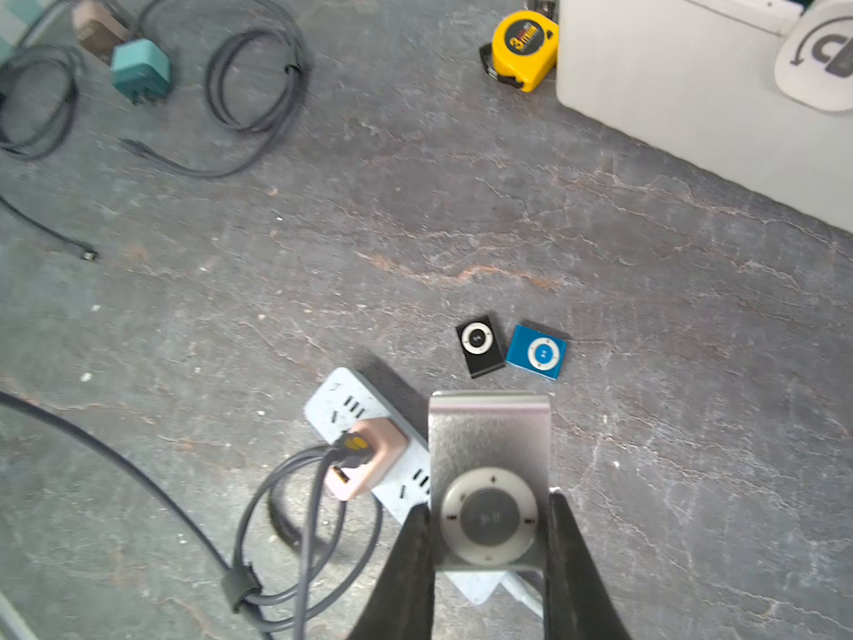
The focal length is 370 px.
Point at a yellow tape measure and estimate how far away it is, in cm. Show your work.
Pixel: (519, 56)
Endpoints: (496, 28), (550, 70)
Span in the image = √((550 − 496)² + (70 − 28)²) = 68 px
True span ≈ 5.9 cm
Depth = focal length × true span / span in the image = 370 × 5.9 / 68 = 32.1 cm
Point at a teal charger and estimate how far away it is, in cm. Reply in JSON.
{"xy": [138, 59], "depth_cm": 36.7}
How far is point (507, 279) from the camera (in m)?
0.305
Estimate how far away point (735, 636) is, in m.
0.238
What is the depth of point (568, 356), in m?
0.286
